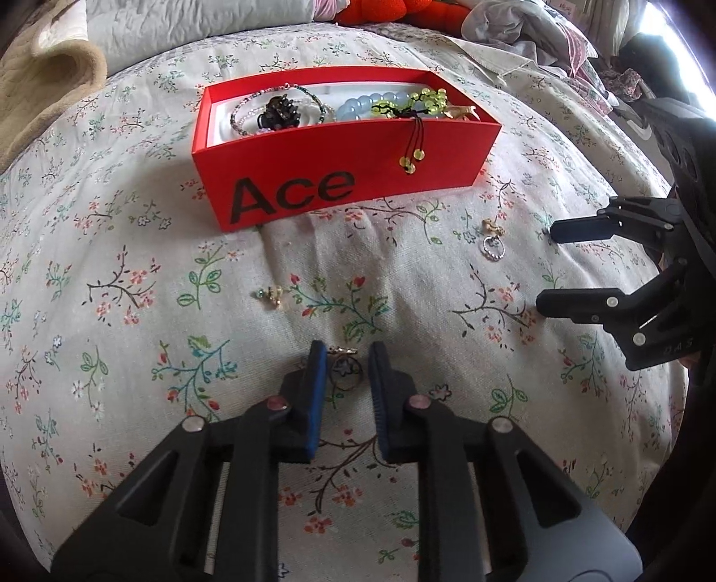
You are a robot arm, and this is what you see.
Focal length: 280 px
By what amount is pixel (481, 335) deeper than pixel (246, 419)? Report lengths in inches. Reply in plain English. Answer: That's about 2.0 inches.
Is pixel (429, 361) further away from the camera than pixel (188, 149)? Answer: no
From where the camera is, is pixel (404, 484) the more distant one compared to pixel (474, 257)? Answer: no
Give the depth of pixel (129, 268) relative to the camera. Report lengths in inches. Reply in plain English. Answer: 5.0 inches or so.
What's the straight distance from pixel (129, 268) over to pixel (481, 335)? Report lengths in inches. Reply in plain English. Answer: My estimate is 7.7 inches.
